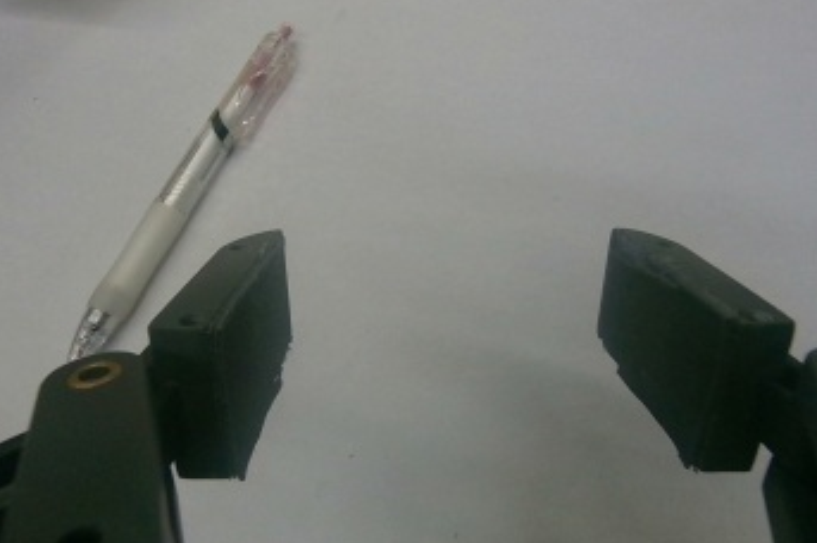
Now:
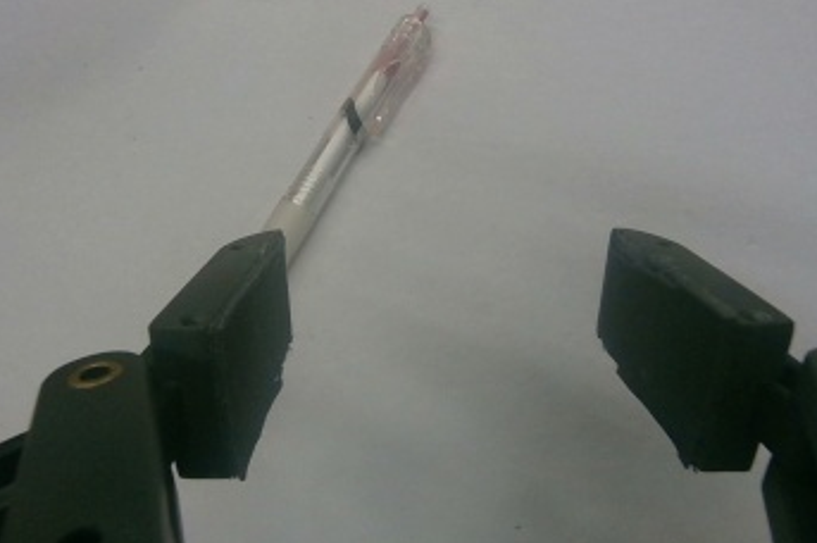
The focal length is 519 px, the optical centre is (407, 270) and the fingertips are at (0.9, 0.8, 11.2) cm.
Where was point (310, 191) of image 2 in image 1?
[181, 193]
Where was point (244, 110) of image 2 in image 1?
[126, 128]
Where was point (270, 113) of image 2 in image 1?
[150, 128]
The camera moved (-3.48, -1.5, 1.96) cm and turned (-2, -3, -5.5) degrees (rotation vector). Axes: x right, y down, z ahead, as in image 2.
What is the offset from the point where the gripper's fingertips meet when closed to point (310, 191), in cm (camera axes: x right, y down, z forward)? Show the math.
Match in image 1: (181, 193)
Lens distortion: small
Without the rotation = (181, 193) rotated by (2, 3, 5.5) degrees = (220, 156)
Shift in x = 220 − 310 = -90 px
Pixels from centre = 220 − 407 = -187 px
Depth = (focal length × move right − pixels from centre × move ahead) / shift = (519 × (-3.48) − (-187) × 1.96) / (-90) = (-1806.12 − (-366.52)) / (-90) = -1439.6 / (-90) = 16.0 cm
Right of the camera = (x − centre x) × depth / focal length = (310 − 407) × 16.0 / 519 = -3.0 cm
Down from the camera = (y − centre y) × depth / focal length = (191 − 270) × 16.0 / 519 = -2.4 cm
Offset = (right, down, depth) − fingertips = (-3.0, -2.4, 16.0) − (0.9, 0.8, 11.2) = (-3.9, -3.2, 4.8) cm
Is that point where the fingertips would close? no
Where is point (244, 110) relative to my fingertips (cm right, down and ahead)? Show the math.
Match in image 1: (126, 128)
Lens distortion: small
Without the rotation = (126, 128) rotated by (2, 3, 5.5) degrees = (173, 88)
Shift in x = 173 − 244 = -71 px
Pixels from centre = 173 − 407 = -234 px
Depth = (focal length × move right − pixels from centre × move ahead) / shift = (519 × (-3.48) − (-234) × 1.96) / (-71) = (-1806.12 − (-458.64)) / (-71) = -1347.48 / (-71) = 19.0 cm
Right of the camera = (x − centre x) × depth / focal length = (244 − 407) × 19.0 / 519 = -6.0 cm
Down from the camera = (y − centre y) × depth / focal length = (110 − 270) × 19.0 / 519 = -5.9 cm
Offset = (right, down, depth) − fingertips = (-6.0, -5.9, 19.0) − (0.9, 0.8, 11.2) = (-6.9, -6.7, 7.8) cm
Is that point where the fingertips would close? no
